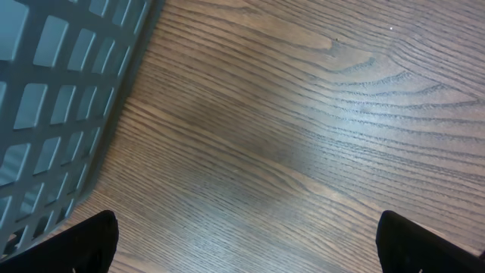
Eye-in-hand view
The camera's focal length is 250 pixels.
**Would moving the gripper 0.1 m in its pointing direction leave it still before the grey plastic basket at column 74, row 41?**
No

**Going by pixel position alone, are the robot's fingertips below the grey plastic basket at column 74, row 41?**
Yes

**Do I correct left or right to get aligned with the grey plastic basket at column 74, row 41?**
Left

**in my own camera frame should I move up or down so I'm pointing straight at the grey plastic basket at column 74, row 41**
Up

